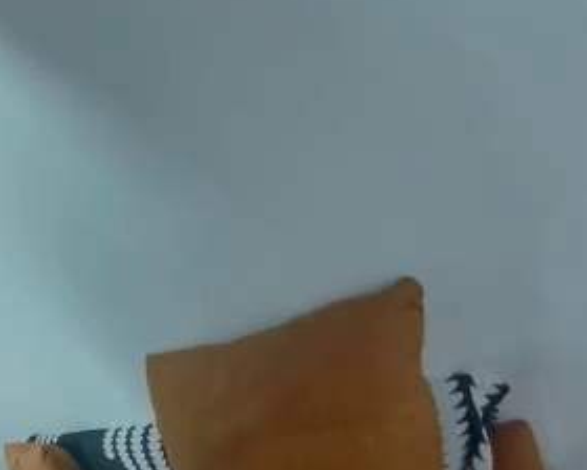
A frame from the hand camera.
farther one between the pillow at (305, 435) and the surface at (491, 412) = The surface at (491, 412).
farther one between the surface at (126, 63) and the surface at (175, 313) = The surface at (175, 313).
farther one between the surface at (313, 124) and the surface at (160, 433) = The surface at (160, 433).
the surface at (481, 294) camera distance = 0.298 meters.
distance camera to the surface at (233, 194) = 0.304 meters.
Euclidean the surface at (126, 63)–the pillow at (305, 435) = 0.372 meters.
